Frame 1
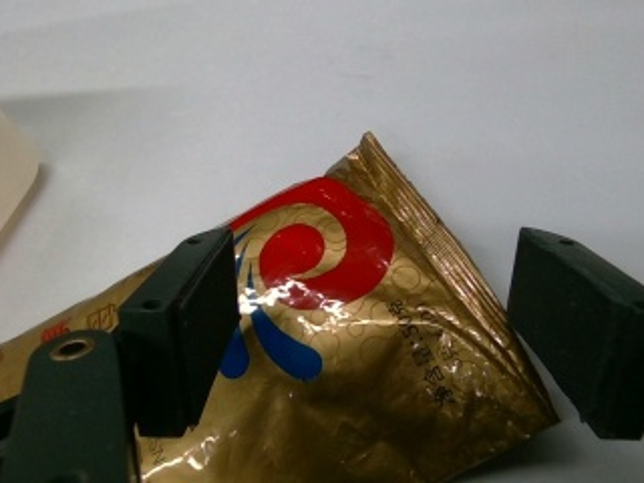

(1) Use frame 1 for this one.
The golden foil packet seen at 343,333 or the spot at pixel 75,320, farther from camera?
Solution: spot at pixel 75,320
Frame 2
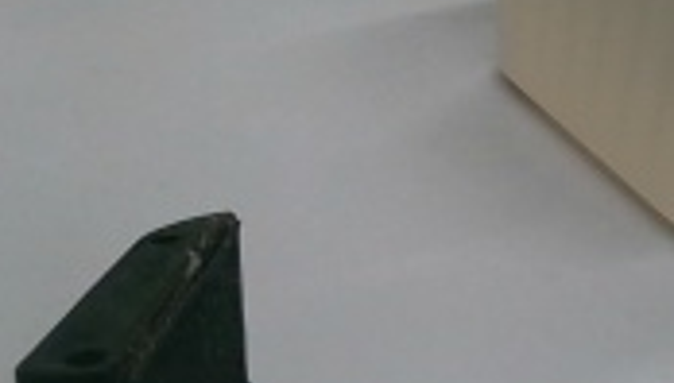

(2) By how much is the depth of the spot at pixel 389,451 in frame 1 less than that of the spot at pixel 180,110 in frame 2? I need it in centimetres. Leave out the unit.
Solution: 23.1
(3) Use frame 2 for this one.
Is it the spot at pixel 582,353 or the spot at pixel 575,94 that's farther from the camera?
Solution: spot at pixel 575,94
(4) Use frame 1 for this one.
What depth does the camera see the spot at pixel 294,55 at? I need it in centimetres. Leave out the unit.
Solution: 20.3
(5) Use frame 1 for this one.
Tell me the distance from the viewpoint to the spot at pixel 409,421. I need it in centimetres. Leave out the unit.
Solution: 8.4
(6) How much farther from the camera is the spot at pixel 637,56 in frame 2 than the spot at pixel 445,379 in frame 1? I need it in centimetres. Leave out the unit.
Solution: 15.7
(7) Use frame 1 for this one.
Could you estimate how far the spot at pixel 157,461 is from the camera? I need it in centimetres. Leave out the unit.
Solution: 9.0
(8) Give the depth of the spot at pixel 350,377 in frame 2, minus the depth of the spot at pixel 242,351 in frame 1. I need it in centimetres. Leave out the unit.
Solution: 12.6
